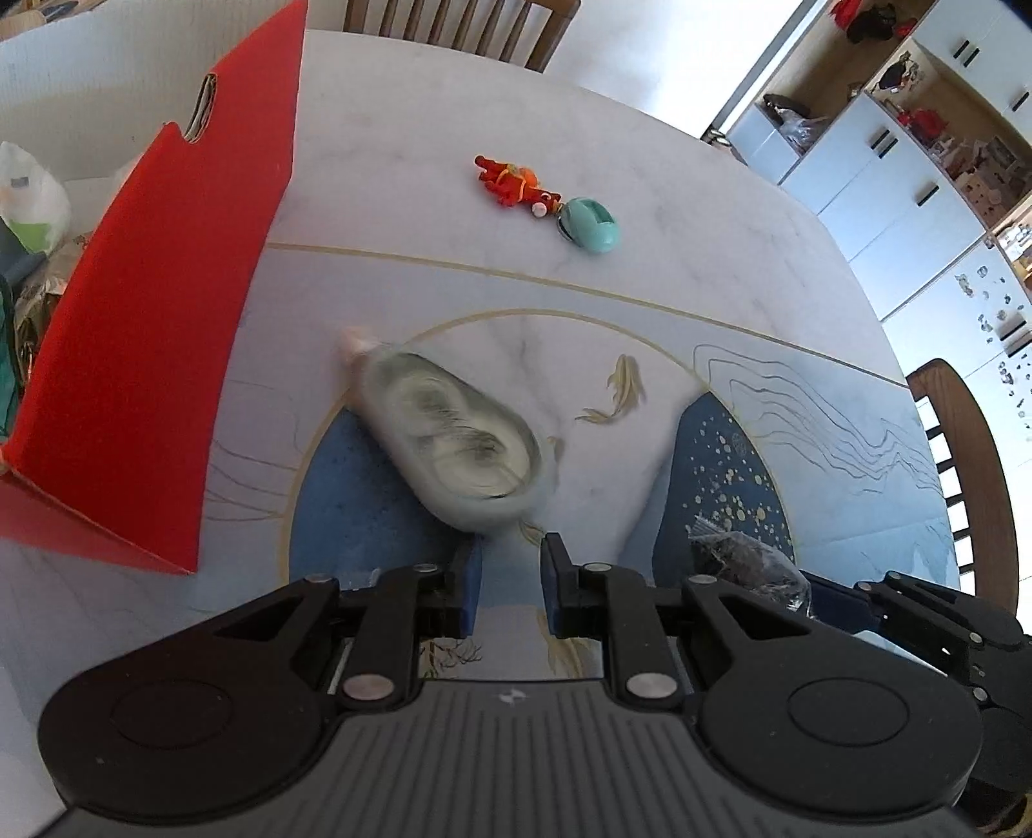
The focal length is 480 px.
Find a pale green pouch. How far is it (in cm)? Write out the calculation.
Pixel: (452, 445)
Edge pixels: (393, 461), (487, 394)
Span in the image = sqrt((487 - 393)**2 + (461 - 394)**2) = 115 px
Actual span ~ 4.0 cm
Distance from the camera = focal length * actual span / span in the image = 480 * 4.0 / 115 = 16.7 cm
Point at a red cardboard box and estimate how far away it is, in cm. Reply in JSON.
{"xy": [149, 310], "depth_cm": 8.8}
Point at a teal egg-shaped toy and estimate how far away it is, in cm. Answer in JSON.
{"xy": [591, 226], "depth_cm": 25.2}
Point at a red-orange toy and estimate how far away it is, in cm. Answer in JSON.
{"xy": [513, 184], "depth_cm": 25.6}
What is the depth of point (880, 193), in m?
1.507
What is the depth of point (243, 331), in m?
0.177
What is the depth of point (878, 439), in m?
0.321
